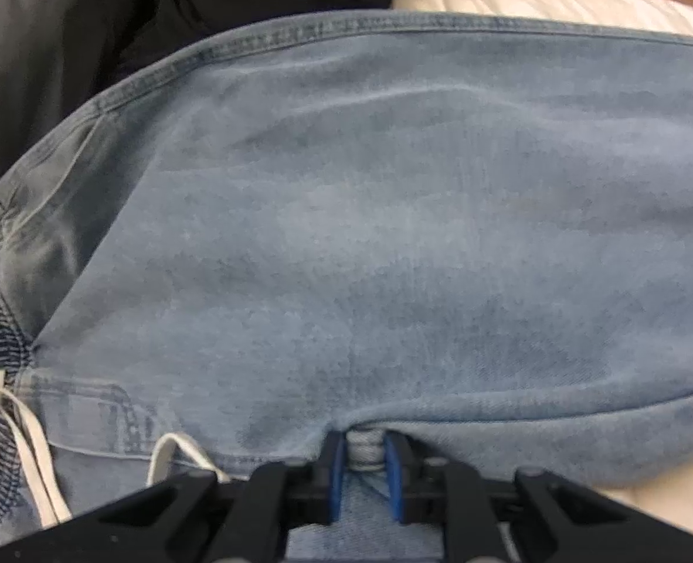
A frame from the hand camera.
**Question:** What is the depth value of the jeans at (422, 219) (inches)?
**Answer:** 7.6 in.

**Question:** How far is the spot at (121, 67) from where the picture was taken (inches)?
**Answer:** 10.1 in.

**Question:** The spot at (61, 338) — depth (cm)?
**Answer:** 24.0 cm.

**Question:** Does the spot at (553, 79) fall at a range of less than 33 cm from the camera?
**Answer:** Yes.

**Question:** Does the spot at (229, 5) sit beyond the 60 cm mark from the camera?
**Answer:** No.

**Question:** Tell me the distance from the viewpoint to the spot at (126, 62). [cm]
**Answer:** 25.6 cm.

